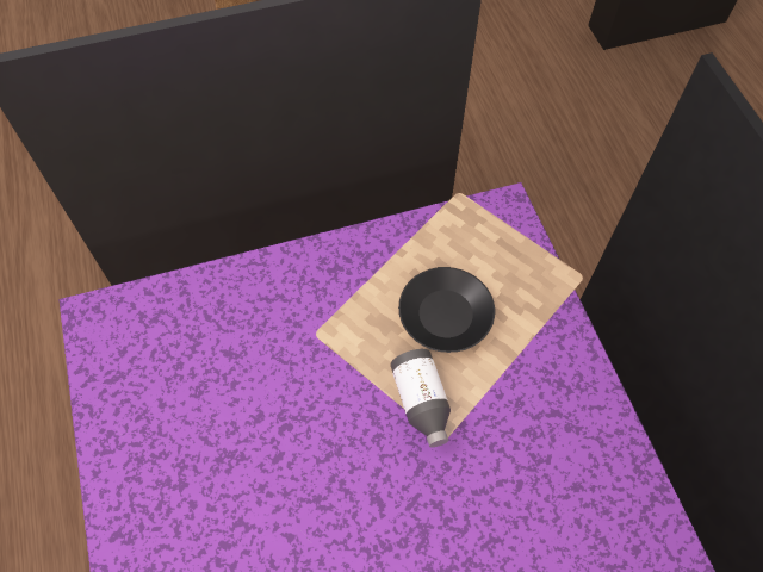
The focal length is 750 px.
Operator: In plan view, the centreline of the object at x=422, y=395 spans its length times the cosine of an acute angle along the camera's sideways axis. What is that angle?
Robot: ~74°
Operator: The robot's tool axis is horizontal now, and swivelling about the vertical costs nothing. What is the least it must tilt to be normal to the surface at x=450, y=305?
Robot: ~90°
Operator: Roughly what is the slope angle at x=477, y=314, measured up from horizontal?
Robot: ~26°
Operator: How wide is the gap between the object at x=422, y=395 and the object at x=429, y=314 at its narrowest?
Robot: ~13 millimetres
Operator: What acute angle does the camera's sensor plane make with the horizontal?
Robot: ~29°
